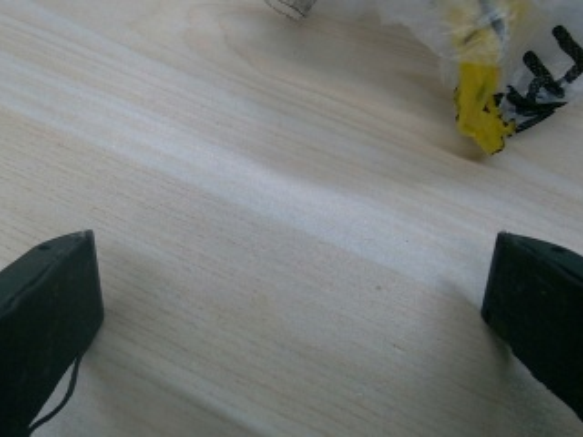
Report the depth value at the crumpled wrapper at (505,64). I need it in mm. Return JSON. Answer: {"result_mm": 102}
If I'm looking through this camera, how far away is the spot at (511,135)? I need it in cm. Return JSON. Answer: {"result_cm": 11.8}
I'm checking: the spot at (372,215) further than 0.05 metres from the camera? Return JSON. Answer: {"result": true}
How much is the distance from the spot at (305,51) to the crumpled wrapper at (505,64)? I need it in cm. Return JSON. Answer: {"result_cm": 6.4}
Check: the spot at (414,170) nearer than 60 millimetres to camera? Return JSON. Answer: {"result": false}
